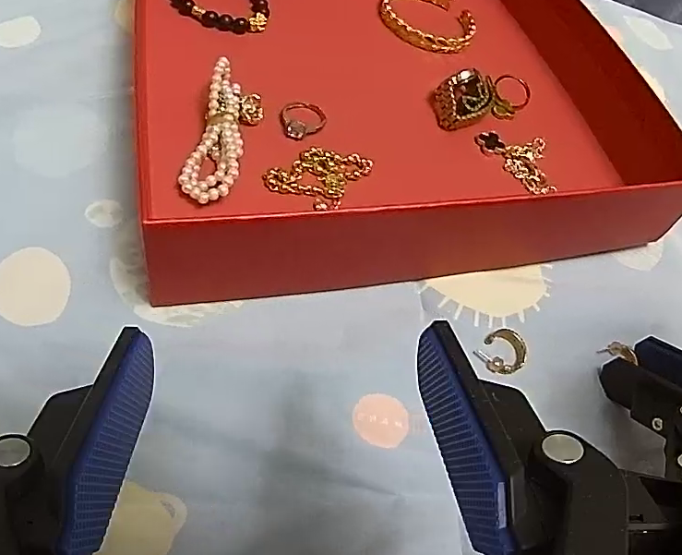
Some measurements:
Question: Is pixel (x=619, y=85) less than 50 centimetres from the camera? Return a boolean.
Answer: true

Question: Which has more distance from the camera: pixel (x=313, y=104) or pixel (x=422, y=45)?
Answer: pixel (x=422, y=45)

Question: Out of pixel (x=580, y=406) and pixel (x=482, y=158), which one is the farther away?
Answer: pixel (x=482, y=158)

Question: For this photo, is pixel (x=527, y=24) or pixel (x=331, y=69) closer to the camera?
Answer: pixel (x=331, y=69)

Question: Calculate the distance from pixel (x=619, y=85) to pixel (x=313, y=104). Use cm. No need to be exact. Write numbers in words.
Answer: sixteen centimetres

